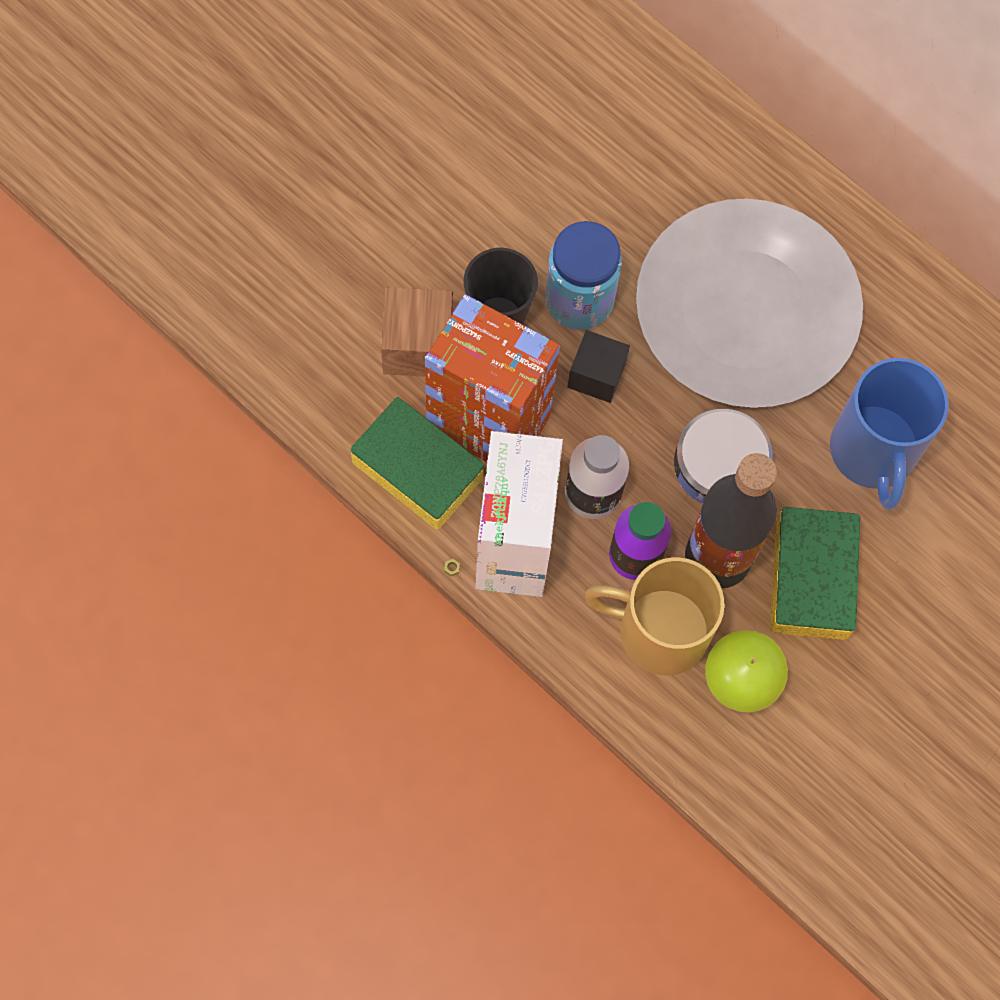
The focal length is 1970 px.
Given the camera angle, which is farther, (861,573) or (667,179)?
(667,179)

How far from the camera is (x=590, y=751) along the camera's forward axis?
257.1 cm

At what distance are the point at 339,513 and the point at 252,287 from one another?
0.874m

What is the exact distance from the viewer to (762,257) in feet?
6.021

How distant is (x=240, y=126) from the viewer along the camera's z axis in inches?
73.57

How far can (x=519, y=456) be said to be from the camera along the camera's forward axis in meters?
1.613

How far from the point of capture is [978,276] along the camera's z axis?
81.06 inches

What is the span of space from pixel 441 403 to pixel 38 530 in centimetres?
111.7

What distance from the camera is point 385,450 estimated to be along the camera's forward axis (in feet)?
5.681

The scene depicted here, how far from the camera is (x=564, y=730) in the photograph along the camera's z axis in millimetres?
2578

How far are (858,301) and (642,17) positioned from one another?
14.28 inches

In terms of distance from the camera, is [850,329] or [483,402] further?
[850,329]

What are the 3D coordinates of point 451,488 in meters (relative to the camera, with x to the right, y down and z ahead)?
(-0.042, -0.010, 1.722)

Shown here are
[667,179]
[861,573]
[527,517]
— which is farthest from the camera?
[667,179]

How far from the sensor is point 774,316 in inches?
71.53

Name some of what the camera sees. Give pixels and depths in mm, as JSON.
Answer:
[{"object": "cube", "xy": [412, 327], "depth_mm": 1744}, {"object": "bottle", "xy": [639, 539], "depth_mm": 1657}]

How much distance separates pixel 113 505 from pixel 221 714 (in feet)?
1.072

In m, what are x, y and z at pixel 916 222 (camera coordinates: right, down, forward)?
(0.438, -0.292, 2.071)
